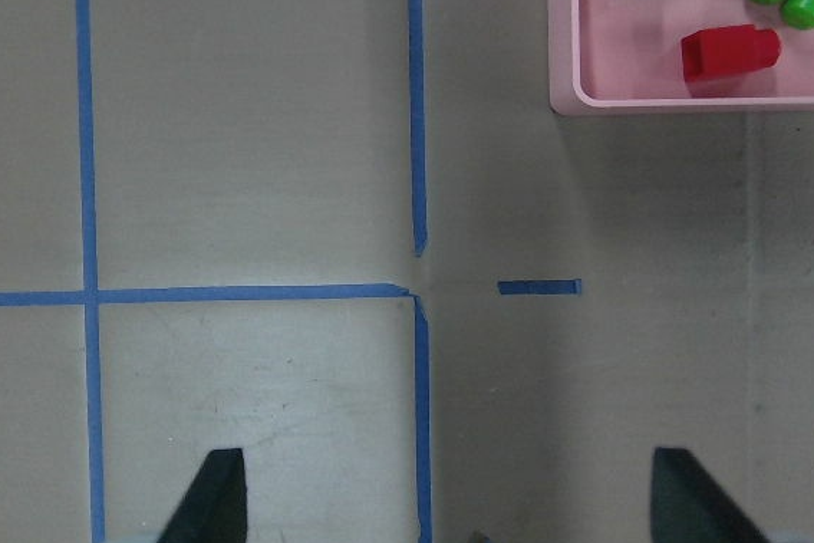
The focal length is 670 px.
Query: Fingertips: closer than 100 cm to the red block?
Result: Yes.
